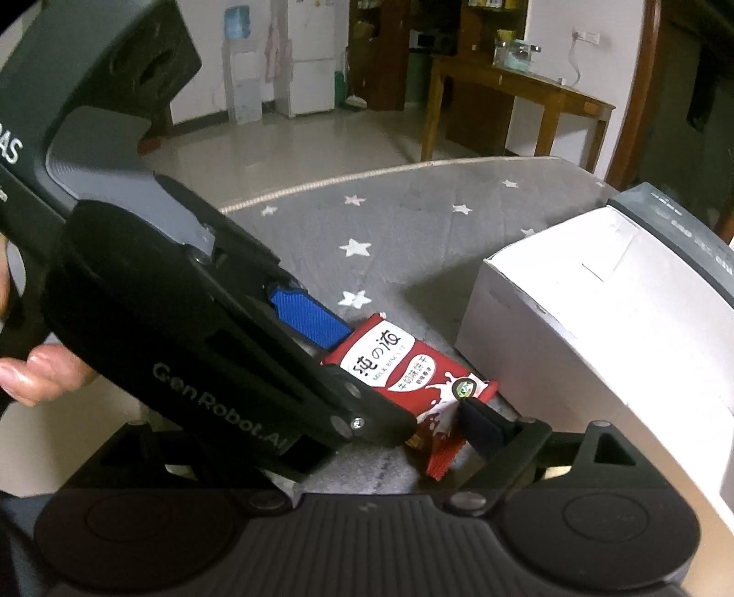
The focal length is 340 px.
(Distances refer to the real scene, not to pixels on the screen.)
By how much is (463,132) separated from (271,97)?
203.4 cm

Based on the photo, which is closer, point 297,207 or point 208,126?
point 297,207

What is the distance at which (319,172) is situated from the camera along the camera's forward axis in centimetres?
194.9

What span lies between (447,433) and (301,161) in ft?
7.454

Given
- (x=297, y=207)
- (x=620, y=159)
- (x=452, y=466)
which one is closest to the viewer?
(x=452, y=466)

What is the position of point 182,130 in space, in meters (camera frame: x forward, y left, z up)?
(2.768, 1.898, 1.937)

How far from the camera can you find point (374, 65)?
2.881m

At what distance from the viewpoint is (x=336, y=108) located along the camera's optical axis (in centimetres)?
321.8

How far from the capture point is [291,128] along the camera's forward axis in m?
2.659

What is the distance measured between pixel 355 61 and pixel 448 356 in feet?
13.090

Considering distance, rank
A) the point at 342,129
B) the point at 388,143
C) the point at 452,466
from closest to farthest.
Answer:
the point at 452,466
the point at 388,143
the point at 342,129

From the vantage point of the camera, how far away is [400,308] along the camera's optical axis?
0.767 ft

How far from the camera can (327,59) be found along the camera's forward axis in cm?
263.4

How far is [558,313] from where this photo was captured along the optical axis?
0.143m

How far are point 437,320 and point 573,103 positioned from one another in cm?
153.0

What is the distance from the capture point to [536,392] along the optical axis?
0.529 ft

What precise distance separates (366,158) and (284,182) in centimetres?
62.6

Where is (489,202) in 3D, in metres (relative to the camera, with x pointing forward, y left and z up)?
(0.356, -0.140, 0.132)

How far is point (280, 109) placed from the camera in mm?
3007

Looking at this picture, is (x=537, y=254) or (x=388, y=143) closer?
(x=537, y=254)

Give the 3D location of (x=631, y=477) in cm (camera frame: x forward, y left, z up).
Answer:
(5.2, -5.9, -3.5)

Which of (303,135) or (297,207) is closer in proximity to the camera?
(297,207)
